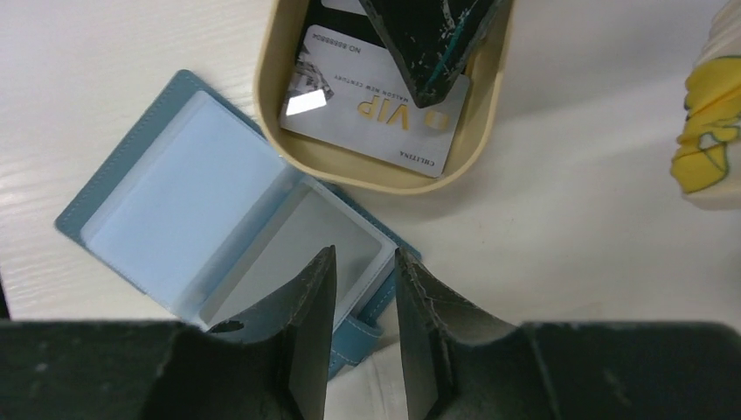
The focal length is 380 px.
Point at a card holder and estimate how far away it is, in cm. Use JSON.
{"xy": [202, 218], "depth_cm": 19.0}
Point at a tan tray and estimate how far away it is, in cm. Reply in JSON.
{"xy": [325, 161], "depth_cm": 19.4}
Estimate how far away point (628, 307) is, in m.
0.203
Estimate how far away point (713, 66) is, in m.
0.087
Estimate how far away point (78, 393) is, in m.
0.030
